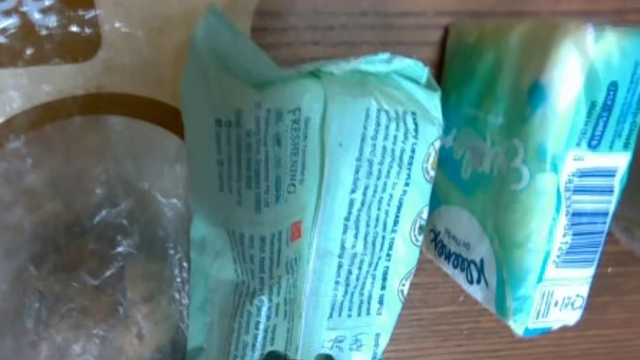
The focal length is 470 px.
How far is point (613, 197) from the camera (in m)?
0.110
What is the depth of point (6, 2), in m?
0.102
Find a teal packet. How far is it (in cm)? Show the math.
Pixel: (548, 79)
Endpoints: (526, 334), (559, 21)
Size in pixels = sqrt((559 - 526)^2 + (334 - 21)^2) = 315 px
Real size ≈ 7.5 cm
Distance = focal length * real size / size in pixels = 470 * 7.5 / 315 = 11.2 cm
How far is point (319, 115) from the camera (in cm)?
11.0
